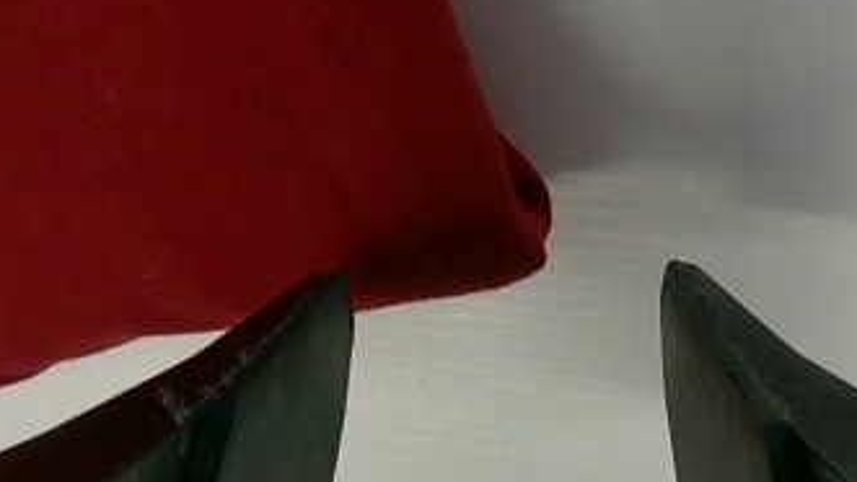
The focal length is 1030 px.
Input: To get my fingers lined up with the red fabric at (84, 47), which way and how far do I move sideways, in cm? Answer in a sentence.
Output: In the left-right direction, the red fabric at (84, 47) is displaced from the claw by 6.5 cm left.
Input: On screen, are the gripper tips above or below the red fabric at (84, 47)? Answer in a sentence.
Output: In the 2D image, the gripper tips are below the red fabric at (84, 47).
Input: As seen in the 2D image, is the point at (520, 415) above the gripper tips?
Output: No.
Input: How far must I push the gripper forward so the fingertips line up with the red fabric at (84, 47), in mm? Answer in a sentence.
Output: Measured along the approach axis, the fingertips are short of the red fabric at (84, 47) by 33 mm.
